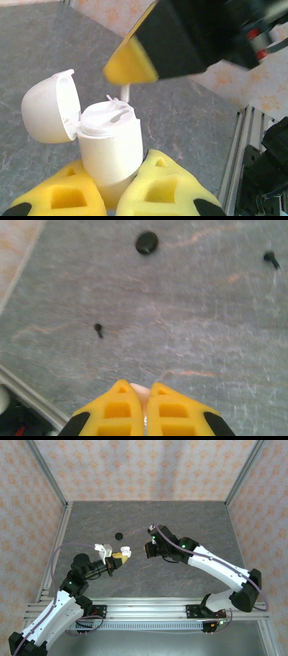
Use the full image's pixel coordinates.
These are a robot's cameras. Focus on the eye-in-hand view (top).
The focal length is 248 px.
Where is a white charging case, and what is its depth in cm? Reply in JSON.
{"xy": [110, 142], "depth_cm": 7.1}
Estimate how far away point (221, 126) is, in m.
0.592
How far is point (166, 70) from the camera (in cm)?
16.7
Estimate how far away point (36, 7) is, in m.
0.796
